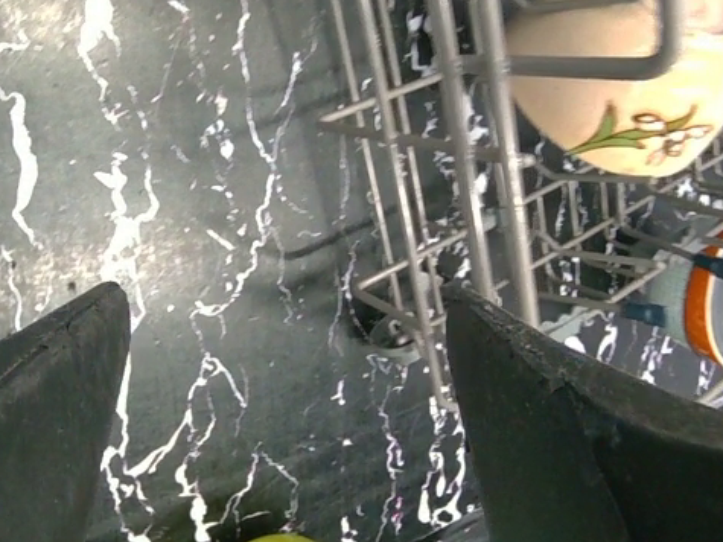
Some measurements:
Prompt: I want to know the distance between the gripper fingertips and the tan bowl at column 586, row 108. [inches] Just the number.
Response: 8.1

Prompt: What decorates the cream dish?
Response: A floral design with green leaves

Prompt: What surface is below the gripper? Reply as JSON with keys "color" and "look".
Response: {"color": "black", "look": "marble-like with white veins"}

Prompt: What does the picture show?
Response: Two dark gripper fingers reach over a black, white-veined surface beside a metal wire rack holding a cream dish and other dishware.

